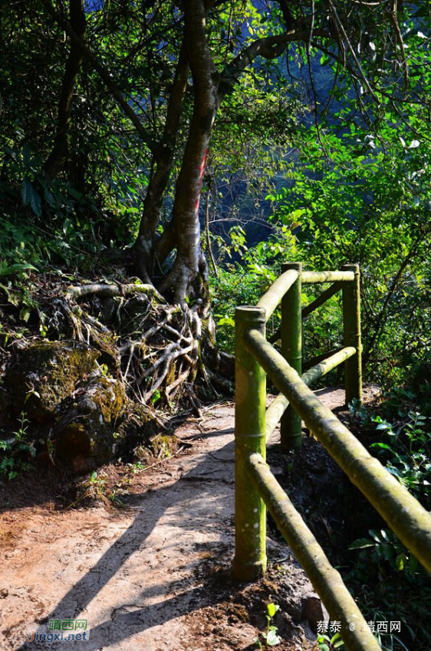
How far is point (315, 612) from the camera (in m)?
1.994
